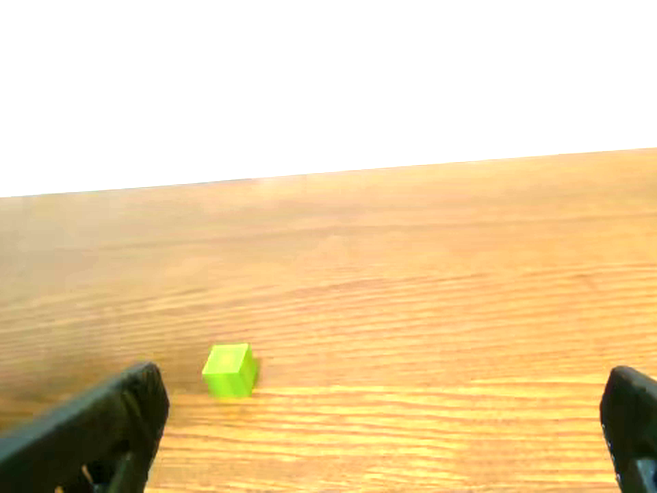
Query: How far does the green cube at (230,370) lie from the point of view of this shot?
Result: The camera's distance to the green cube at (230,370) comes out to 30.4 cm.
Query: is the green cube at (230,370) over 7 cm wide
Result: No.
